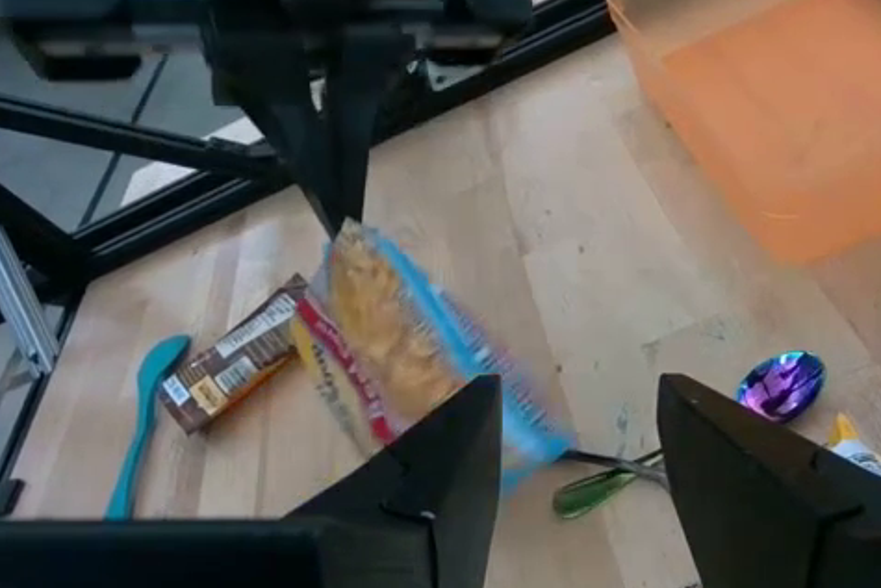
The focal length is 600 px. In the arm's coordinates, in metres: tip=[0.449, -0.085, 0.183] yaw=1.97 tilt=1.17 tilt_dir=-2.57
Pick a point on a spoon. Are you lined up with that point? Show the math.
Spoon: pixel (165, 355)
Going straight down, the gripper lands: below the image
Gap right in the image ~ -0.354 m
Gap up in the image ~ 0.216 m
Image right, in the arm's axes = (cos(yaw), sin(yaw)) = (cos(1.97), sin(1.97)) = (-0.389, 0.921)
Image up, in the arm's axes = (-sin(yaw), cos(yaw)) = (-0.921, -0.389)
Move = gap right * image right + gap up * image up = -0.354 * (-0.389, 0.921) + 0.216 * (-0.921, -0.389) = (-0.061, -0.410) m
New position = tip + move = (0.449, -0.085) + (-0.061, -0.410) = (0.388, -0.495) m
Length of the move = sqrt((-0.061)**2 + (-0.410)**2) = 0.415 m
Lined up (within 0.02 m)? 0.415 >= 0.02, so no
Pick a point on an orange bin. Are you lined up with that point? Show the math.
Orange bin: pixel (787, 67)
Going straight down, the gripper lands: below the image
Gap right in the image ~ 0.126 m
Gap up in the image ~ 0.333 m
Image right, in the arm's axes = (cos(yaw), sin(yaw)) = (cos(1.97), sin(1.97)) = (-0.389, 0.921)
Image up, in the arm's axes = (-sin(yaw), cos(yaw)) = (-0.921, -0.389)
Move = gap right * image right + gap up * image up = 0.126 * (-0.389, 0.921) + 0.333 * (-0.921, -0.389) = (-0.356, -0.013) m
New position = tip + move = (0.449, -0.085) + (-0.356, -0.013) = (0.093, -0.098) m
Length of the move = sqrt((-0.356)**2 + (-0.013)**2) = 0.356 m
Lined up (within 0.02 m)? 0.356 >= 0.02, so no
